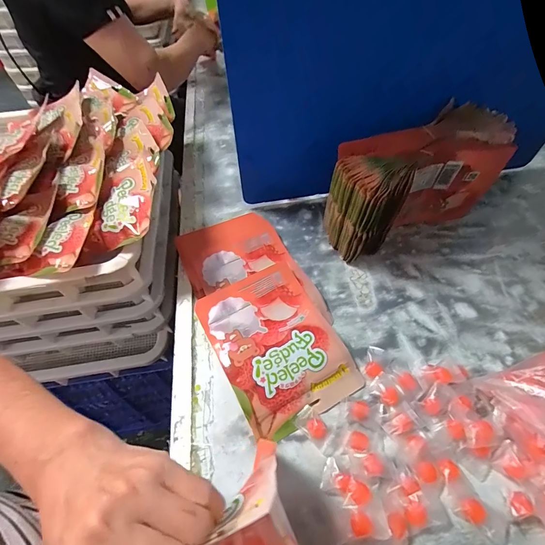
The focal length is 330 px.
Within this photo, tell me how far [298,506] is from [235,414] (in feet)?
0.397

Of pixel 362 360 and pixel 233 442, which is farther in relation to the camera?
pixel 362 360

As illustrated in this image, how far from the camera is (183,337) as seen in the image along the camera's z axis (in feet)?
1.590

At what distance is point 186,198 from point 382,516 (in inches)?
23.71

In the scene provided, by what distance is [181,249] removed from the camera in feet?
1.879

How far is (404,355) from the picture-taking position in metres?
0.450

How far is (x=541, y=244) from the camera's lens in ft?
1.848

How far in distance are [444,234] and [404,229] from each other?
70mm

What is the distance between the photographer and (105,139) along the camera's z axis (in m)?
0.578

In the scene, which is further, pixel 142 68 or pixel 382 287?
pixel 142 68

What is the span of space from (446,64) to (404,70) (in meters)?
0.083

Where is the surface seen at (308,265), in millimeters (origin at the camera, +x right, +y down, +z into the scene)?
(61, -12, 557)

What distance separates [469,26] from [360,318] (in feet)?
1.613

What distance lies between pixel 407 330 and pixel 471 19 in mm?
492

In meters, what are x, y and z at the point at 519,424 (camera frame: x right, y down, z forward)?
(0.278, 0.172, 0.367)

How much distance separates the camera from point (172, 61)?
2.511ft

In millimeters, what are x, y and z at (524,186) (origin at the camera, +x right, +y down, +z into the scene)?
(508, -173, 656)

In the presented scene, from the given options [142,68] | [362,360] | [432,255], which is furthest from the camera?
[142,68]

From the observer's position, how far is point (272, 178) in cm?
61.5

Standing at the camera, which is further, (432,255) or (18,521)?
(432,255)

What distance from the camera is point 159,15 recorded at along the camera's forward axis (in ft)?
3.293

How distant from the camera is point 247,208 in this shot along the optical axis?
0.646m

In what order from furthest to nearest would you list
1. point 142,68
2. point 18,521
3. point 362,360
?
point 142,68 > point 362,360 > point 18,521
